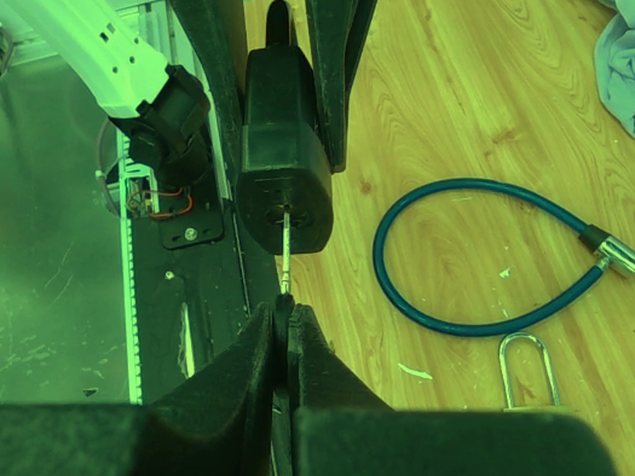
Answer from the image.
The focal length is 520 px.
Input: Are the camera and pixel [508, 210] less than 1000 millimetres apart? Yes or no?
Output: yes
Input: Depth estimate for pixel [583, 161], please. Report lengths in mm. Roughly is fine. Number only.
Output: 573
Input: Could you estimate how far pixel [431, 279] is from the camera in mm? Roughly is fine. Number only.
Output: 533
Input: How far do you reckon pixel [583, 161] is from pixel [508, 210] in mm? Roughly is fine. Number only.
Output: 105
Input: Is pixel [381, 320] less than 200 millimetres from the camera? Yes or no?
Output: no
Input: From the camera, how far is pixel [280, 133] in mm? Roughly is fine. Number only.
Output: 149
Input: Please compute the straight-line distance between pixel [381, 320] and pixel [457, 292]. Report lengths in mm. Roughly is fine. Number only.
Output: 82
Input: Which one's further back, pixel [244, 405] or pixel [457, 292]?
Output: pixel [457, 292]
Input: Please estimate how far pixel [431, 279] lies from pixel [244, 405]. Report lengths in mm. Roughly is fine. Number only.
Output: 472
